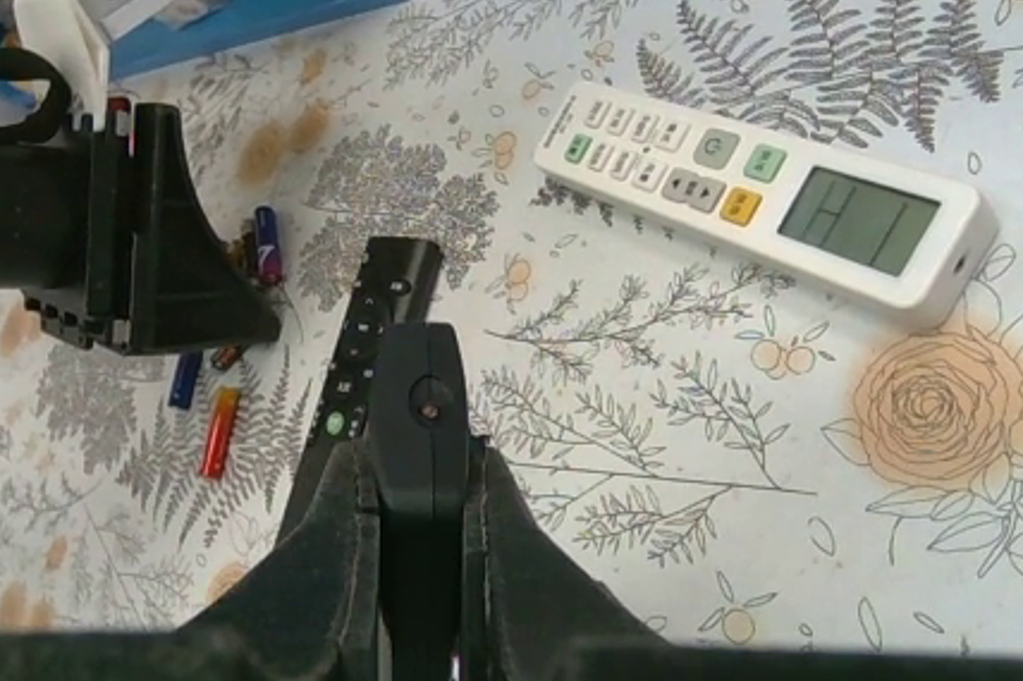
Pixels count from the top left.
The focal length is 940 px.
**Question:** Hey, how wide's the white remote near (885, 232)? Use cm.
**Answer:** Measured across, the white remote near (885, 232) comes to 3.5 cm.

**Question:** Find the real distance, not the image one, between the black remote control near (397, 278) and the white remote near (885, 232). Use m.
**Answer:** The estimated distance from the white remote near (885, 232) to the black remote control near (397, 278) is 0.187 m.

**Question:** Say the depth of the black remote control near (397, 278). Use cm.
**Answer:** The estimated depth of the black remote control near (397, 278) from the camera is 37.3 cm.

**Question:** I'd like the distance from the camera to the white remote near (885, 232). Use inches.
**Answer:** Measured from the camera, the white remote near (885, 232) is 9.4 in away.

